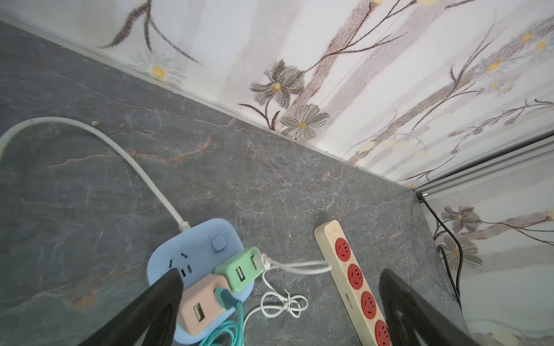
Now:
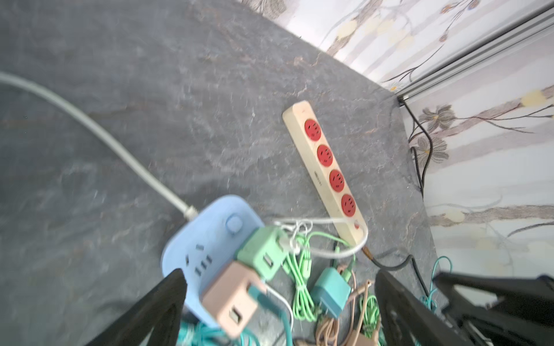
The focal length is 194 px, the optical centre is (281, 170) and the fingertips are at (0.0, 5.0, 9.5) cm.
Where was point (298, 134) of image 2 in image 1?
[329, 253]
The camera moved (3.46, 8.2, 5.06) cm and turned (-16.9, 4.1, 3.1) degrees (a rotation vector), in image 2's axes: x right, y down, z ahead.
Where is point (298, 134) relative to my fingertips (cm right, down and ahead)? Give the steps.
Match in image 1: (329, 253)
Lens distortion: small, but non-square pixels can throw off triangulation
Depth by eye ≈ 31.4 cm
Right of the camera ≈ 2.7 cm
Down from the camera ≈ -5.5 cm
Offset = (right, down, depth) - fingertips = (2.7, -5.5, 31.4) - (0.0, 5.0, 9.5) = (2.7, -10.5, 21.9) cm
Would the fingertips close on that exact spot? no
